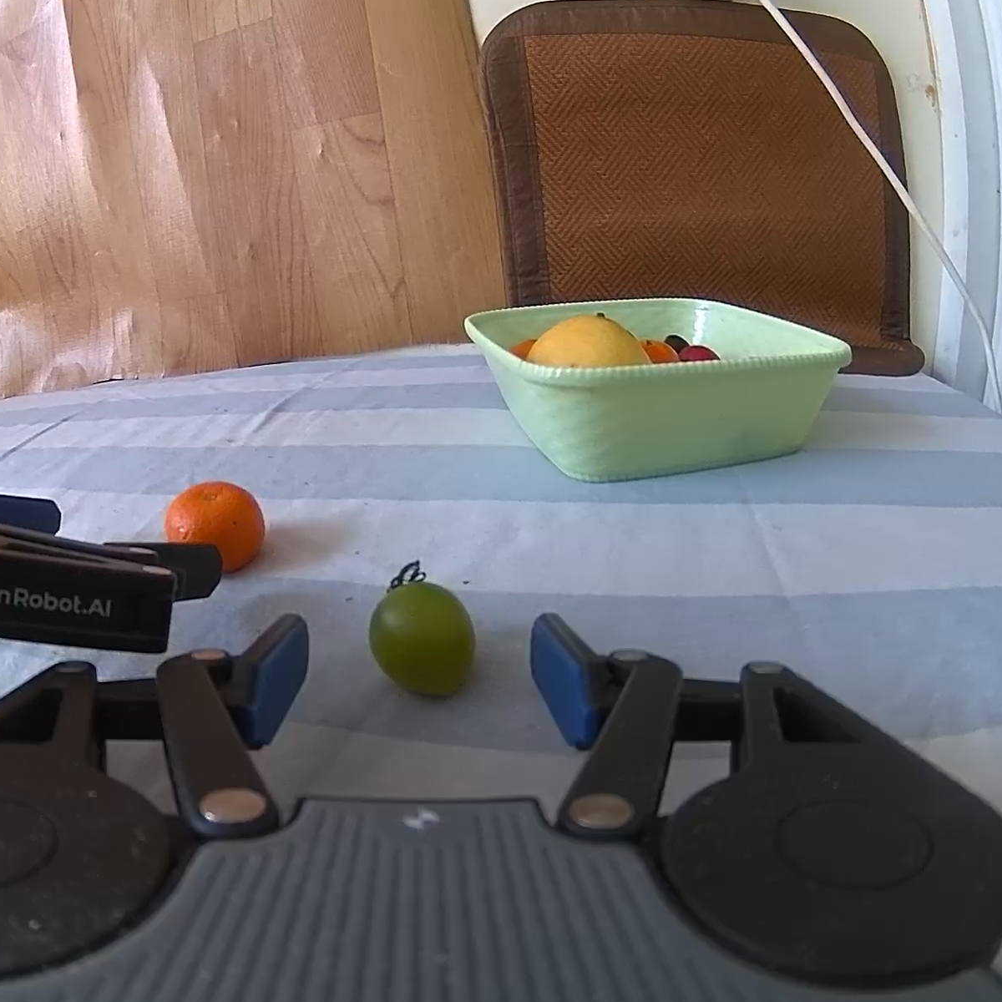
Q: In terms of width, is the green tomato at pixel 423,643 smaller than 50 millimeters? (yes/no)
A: Yes.
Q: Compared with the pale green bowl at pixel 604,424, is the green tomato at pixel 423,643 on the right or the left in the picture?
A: Left.
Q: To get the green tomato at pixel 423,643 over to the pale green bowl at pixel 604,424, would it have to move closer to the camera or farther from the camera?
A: Farther.
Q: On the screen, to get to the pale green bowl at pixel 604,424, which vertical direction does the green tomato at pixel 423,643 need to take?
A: Up.
